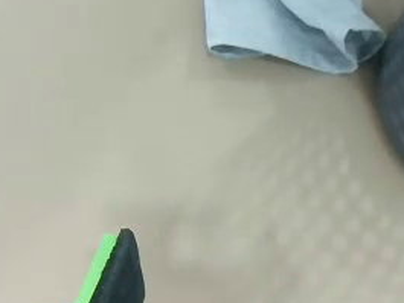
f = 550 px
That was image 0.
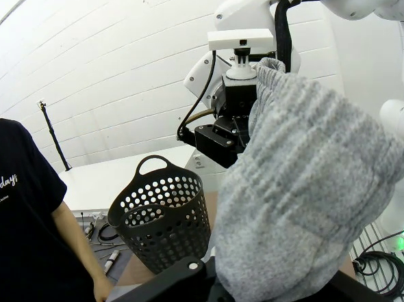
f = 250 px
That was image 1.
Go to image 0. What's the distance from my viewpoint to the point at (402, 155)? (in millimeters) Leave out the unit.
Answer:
453
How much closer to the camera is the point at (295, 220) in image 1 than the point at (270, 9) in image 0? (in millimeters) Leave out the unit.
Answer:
404
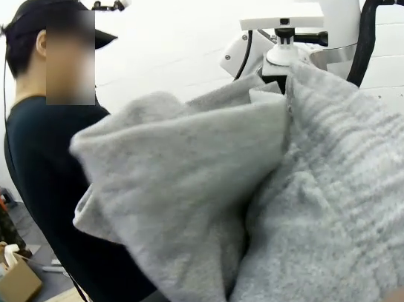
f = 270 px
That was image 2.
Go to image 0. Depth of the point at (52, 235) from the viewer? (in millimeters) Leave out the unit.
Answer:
434
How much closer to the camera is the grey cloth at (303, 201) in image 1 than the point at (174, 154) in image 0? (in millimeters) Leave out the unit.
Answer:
387
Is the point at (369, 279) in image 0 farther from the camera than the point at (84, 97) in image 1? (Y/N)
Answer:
N.
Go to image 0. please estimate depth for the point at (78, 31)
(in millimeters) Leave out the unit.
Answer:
460
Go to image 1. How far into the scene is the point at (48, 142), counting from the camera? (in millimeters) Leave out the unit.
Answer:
2050
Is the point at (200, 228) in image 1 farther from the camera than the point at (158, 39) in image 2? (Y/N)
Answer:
N.
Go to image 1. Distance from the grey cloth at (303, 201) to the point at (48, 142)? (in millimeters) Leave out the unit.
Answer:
2487
